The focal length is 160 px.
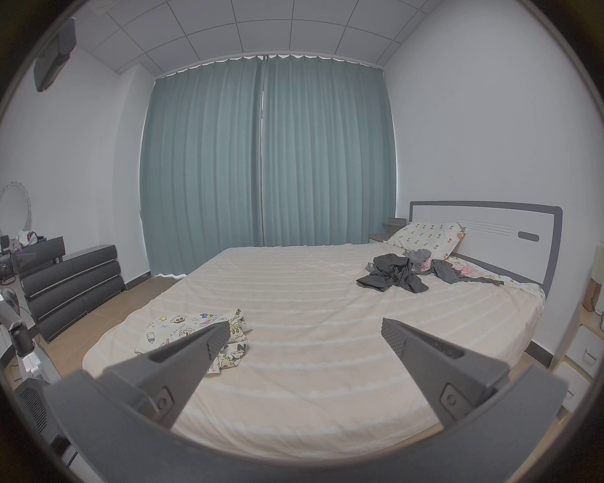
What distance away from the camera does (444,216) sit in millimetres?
1126

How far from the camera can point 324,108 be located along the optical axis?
1.601 m

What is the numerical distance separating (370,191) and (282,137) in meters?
1.209

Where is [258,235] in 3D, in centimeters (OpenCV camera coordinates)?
(-48.7, -6.6, 180.5)

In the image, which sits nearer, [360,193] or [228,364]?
[228,364]

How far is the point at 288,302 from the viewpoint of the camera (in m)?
0.607

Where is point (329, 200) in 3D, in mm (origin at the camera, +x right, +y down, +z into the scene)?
(323, -477, 1817)

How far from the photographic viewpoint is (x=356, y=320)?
479 millimetres

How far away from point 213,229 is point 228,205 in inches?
13.34

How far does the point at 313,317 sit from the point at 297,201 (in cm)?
145.0

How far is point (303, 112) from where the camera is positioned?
1.588 metres

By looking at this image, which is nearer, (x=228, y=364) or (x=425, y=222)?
(x=228, y=364)

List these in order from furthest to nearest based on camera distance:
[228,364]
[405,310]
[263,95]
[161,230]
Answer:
[161,230]
[263,95]
[405,310]
[228,364]

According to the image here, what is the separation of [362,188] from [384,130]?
0.870 meters

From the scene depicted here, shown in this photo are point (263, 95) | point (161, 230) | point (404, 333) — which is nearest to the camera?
point (404, 333)

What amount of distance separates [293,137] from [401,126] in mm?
1346

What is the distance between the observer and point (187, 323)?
394 millimetres

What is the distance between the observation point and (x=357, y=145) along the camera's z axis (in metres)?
1.718

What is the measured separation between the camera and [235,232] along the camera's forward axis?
70.42 inches

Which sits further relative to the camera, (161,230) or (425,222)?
(161,230)

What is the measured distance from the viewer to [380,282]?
27.12 inches

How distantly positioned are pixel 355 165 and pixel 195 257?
225.1cm

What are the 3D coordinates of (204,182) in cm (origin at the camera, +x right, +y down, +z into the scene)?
(-110.9, -68.2, 164.4)
